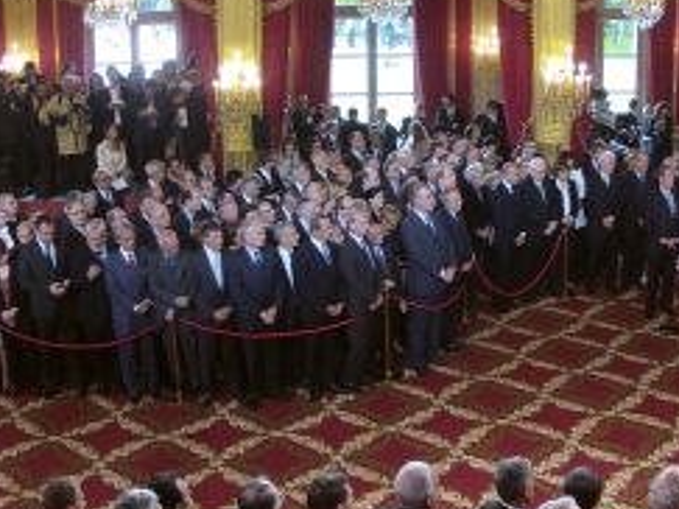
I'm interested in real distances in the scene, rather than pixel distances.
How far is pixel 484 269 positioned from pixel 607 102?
7.50 m

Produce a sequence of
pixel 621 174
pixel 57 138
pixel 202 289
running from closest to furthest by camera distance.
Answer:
1. pixel 202 289
2. pixel 621 174
3. pixel 57 138

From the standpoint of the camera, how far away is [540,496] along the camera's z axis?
26.1 ft

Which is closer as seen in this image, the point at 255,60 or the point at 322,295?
the point at 322,295

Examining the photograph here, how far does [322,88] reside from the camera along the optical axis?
18.5m

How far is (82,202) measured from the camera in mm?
10520

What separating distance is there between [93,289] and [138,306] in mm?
454

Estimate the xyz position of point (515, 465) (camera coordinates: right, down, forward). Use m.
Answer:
(0.73, 0.87, 5.08)

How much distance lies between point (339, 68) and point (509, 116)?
5687mm

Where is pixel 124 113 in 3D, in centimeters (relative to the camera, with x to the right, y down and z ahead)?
(-266, -176, 1529)

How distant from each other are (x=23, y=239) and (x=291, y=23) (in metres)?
8.68

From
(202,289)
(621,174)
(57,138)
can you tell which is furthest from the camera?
(57,138)

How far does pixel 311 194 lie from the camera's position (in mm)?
10973

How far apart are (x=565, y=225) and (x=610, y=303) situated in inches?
35.8

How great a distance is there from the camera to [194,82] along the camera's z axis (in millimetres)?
15231

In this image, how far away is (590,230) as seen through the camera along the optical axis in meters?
12.1

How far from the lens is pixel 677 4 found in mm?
19096

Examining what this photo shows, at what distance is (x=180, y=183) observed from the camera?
1211 cm

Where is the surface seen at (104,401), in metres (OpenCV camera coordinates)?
(-1.83, 1.14, 9.81)

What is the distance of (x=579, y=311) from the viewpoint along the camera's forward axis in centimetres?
1177

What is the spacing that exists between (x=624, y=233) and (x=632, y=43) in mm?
8782

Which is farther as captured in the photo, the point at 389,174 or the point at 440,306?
the point at 389,174

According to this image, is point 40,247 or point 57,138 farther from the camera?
point 57,138
